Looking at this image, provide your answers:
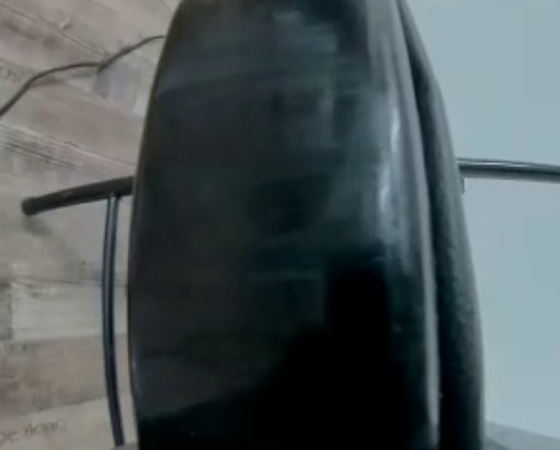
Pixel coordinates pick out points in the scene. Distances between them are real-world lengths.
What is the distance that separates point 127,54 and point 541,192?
953 millimetres

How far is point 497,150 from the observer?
59.0 centimetres

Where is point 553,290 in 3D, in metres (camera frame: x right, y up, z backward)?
(0.603, -0.122, -0.453)

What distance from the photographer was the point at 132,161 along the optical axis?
0.559 metres

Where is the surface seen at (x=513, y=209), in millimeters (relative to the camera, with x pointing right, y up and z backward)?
(534, 58, -542)

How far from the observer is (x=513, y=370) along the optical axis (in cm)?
46.8

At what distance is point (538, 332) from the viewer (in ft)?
1.487

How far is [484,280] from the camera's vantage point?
548 mm

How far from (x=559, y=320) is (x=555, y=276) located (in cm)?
10.3

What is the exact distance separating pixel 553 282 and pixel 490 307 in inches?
6.34

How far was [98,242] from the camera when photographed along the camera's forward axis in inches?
18.93

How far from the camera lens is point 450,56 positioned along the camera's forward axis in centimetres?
71.2

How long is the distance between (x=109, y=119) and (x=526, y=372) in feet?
3.362

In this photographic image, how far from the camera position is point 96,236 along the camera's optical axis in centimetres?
48.0

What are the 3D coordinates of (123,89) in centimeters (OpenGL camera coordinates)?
(-31.5, 27.4, -55.4)

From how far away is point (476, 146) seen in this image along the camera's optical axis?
0.624 m
